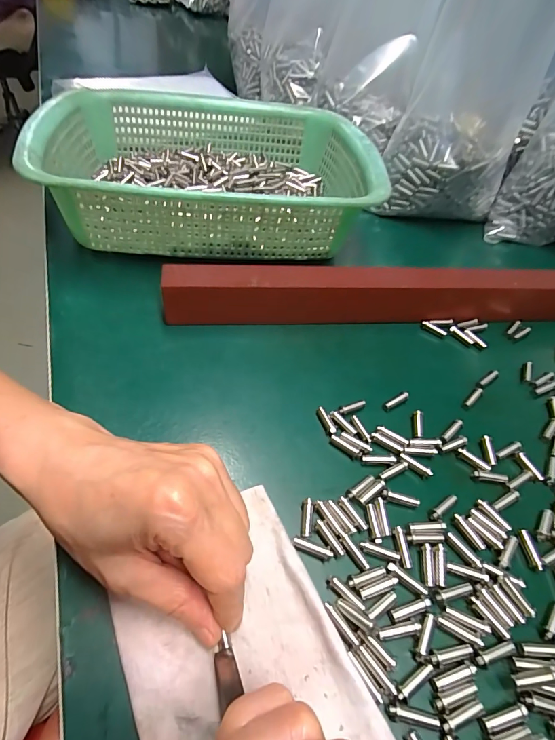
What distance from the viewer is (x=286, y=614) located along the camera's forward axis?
0.180 meters

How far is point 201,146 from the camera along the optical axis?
43.4 cm

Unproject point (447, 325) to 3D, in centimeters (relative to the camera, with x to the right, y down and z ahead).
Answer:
(14.3, -3.7, 33.3)

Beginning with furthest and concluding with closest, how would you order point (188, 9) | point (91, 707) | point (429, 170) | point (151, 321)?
point (188, 9), point (429, 170), point (151, 321), point (91, 707)

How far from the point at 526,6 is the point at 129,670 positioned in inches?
21.91

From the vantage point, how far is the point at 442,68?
41.8 centimetres

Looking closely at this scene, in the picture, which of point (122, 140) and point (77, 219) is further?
point (122, 140)

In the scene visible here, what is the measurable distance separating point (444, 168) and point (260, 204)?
21.9 cm

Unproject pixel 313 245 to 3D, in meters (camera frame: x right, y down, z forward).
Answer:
(0.030, -0.110, 0.345)

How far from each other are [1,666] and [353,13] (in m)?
0.729

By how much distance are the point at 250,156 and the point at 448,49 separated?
223 mm

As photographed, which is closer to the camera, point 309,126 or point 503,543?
point 503,543

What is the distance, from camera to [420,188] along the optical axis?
42.1 cm

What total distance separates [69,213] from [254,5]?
0.547 m

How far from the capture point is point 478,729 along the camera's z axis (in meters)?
0.164

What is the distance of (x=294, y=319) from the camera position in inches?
12.26

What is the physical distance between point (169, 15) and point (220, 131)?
38.13 inches

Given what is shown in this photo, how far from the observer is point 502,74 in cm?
40.3

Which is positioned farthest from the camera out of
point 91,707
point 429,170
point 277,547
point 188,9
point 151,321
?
point 188,9

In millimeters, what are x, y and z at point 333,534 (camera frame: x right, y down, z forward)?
(29, 88, 205)

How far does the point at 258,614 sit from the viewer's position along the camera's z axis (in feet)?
0.584

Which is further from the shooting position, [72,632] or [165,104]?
[165,104]

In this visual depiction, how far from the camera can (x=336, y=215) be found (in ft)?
1.063
